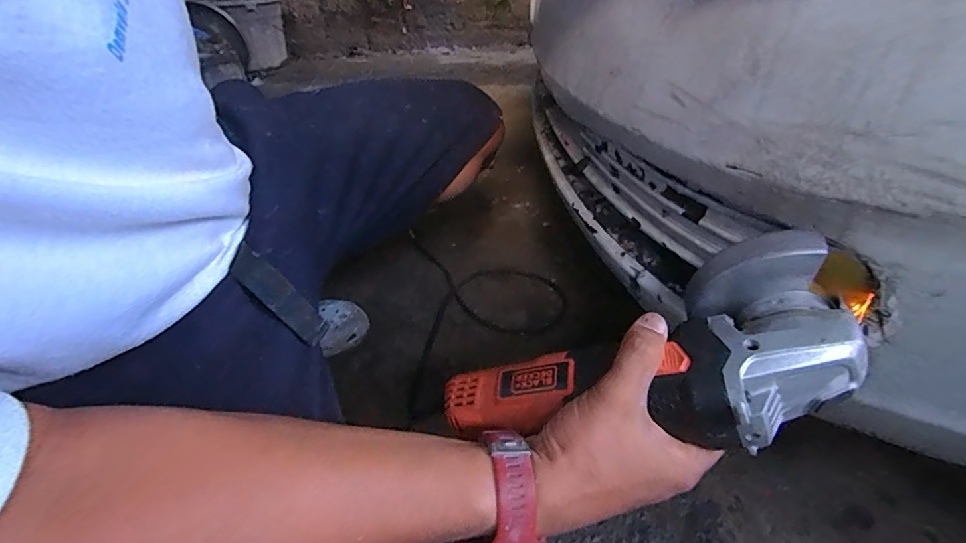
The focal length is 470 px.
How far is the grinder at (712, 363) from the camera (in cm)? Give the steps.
Endpoints: (454, 429), (831, 250)
Real size ≈ 26.9 cm
Size in pixels = √((831 − 454)² + (429 − 250)²) = 417 px
Distance from the camera = focal length × real size / size in pixels = 470 × 26.9 / 417 = 30.3 cm
